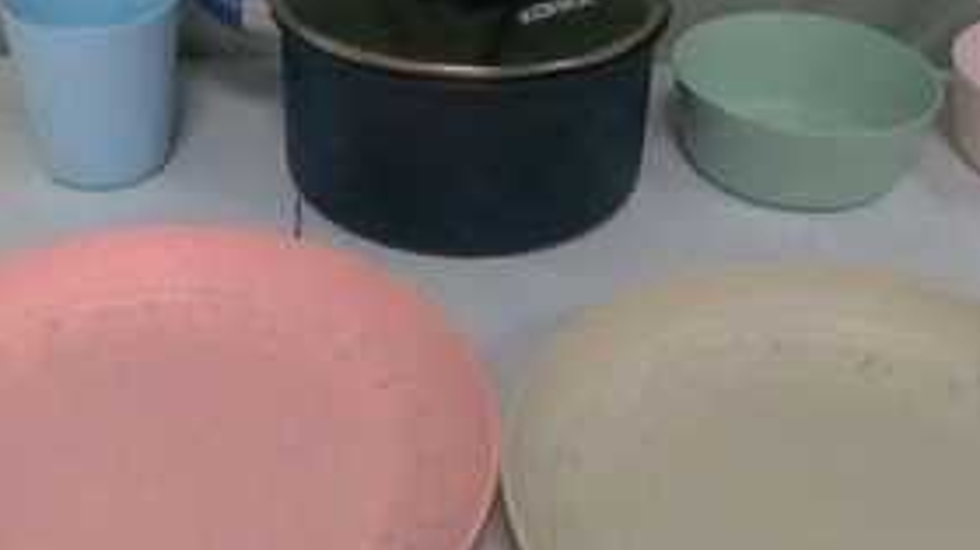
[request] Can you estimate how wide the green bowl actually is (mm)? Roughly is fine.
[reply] 111
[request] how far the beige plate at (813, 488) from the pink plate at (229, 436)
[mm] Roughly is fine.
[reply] 197
